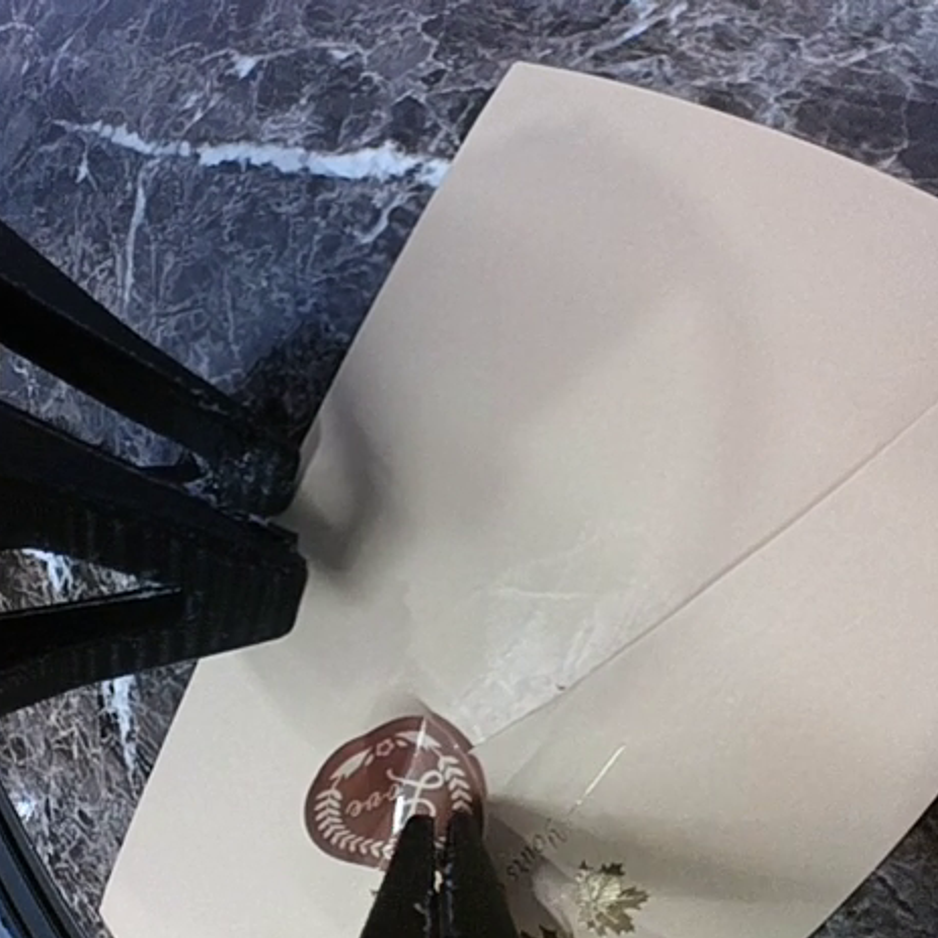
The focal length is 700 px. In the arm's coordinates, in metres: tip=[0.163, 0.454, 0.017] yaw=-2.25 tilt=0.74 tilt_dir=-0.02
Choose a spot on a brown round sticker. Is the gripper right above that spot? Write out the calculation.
Brown round sticker: pixel (412, 768)
Where the gripper would land: (455, 830)
Error right in the image ≈ -0.008 m
Error up in the image ≈ 0.009 m
Image right, in the arm's axes = (cos(yaw), sin(yaw)) = (cos(-2.25), sin(-2.25)) = (-0.628, -0.778)
Image up, in the arm's axes = (-sin(yaw), cos(yaw)) = (0.778, -0.628)
Move = error right × image right + error up × image up = -0.008 × (-0.628, -0.778) + 0.009 × (0.778, -0.628) = (0.012, 0.001) m
Target = tip + move = (0.163, 0.454) + (0.012, 0.001) = (0.175, 0.455) m
Length of the move = √(0.012² + 0.001²) = 0.012 m
Lined up (within 0.02 m)? 0.012 < 0.02, so yes
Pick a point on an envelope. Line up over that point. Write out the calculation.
Envelope: pixel (695, 517)
Where the gripper would land: (455, 830)
Error right in the image ≈ 0.036 m
Error up in the image ≈ 0.047 m
Image right, in the arm's axes = (cos(yaw), sin(yaw)) = (cos(-2.25), sin(-2.25)) = (-0.628, -0.778)
Image up, in the arm's axes = (-sin(yaw), cos(yaw)) = (0.778, -0.628)
Move = error right × image right + error up × image up = 0.036 × (-0.628, -0.778) + 0.047 × (0.778, -0.628) = (0.014, -0.058) m
Target = tip + move = (0.163, 0.454) + (0.014, -0.058) = (0.177, 0.396) m
Length of the move = √(0.014² + (-0.058)²) = 0.060 m
Lined up to begin with (within 0.02 m)? 0.060 ≥ 0.02, so no
